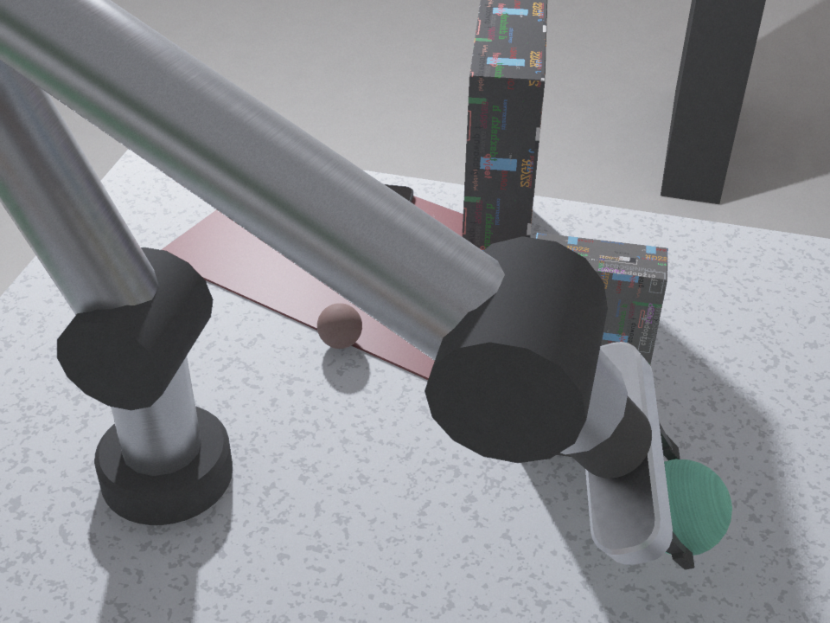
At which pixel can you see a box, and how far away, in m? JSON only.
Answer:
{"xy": [504, 120], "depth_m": 0.881}

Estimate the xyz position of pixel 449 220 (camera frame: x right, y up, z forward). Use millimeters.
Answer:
(35, 93, 1108)

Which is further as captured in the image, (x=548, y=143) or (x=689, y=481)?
(x=548, y=143)

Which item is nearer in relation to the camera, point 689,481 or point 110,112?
point 110,112

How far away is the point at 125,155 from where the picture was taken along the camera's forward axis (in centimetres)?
120.2

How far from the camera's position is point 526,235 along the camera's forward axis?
95.1cm

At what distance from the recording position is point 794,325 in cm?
99.1

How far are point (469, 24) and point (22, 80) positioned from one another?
2.590 meters

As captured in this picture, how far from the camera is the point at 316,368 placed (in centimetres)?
94.2

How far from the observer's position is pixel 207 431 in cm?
83.5

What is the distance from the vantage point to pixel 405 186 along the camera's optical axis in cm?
114.0

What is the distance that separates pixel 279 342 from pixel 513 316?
1.624 feet

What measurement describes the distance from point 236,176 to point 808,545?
52.0cm

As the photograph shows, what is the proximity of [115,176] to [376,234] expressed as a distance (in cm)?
72.2

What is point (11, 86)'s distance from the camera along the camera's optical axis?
63.0 centimetres

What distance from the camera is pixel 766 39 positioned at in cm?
305.0

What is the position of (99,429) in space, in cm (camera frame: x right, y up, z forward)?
(-25.6, -9.6, 88.3)

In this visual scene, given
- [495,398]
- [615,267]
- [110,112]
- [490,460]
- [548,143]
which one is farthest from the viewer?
[548,143]
